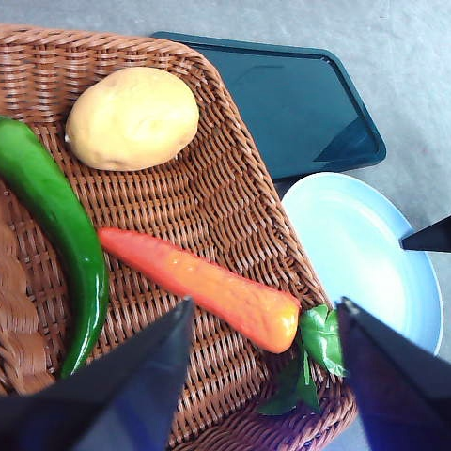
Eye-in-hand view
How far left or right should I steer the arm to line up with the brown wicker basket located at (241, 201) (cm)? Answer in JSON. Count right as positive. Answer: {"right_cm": -1.9}
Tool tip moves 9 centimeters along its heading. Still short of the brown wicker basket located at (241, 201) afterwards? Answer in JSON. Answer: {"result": true}
